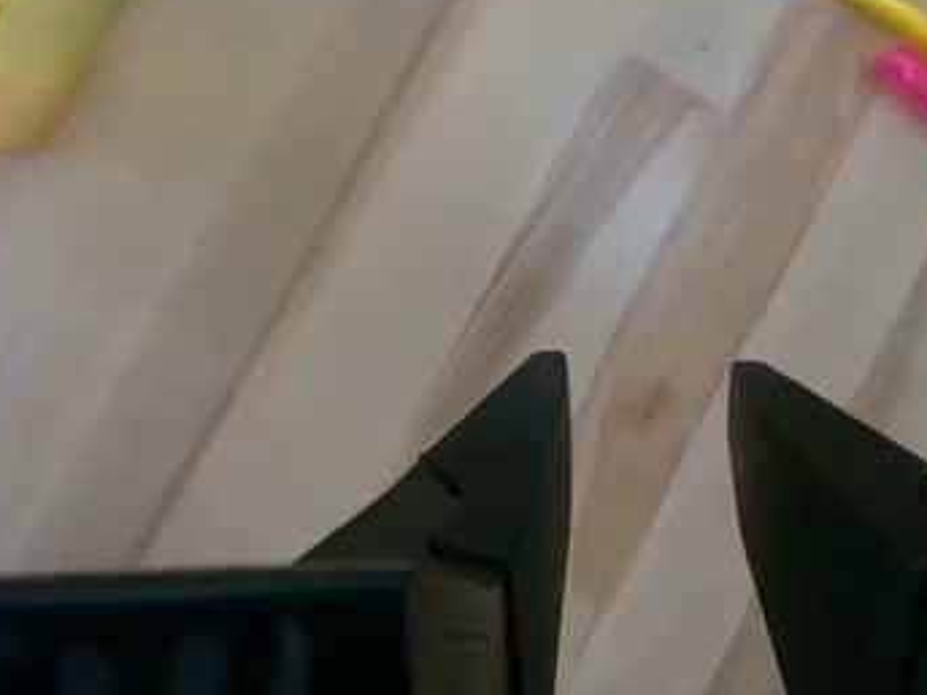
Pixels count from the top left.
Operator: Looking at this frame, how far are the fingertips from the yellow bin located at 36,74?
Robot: Distance is 21cm.
